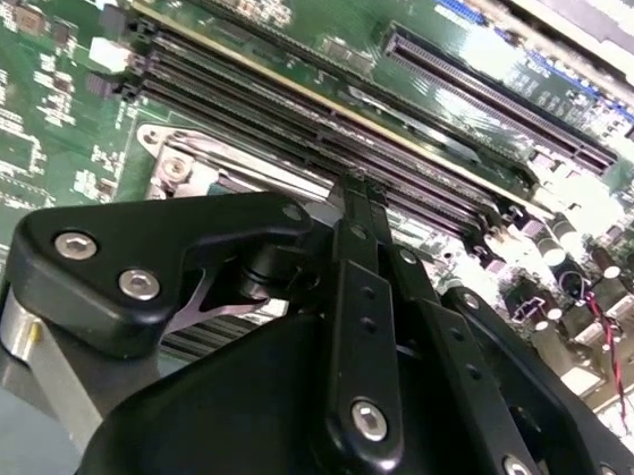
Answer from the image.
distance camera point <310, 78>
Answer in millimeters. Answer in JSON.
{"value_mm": 126}
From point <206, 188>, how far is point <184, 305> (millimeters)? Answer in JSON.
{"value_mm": 78}
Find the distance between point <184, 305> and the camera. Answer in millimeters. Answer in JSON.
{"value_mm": 94}
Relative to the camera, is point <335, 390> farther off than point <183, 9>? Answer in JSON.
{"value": false}
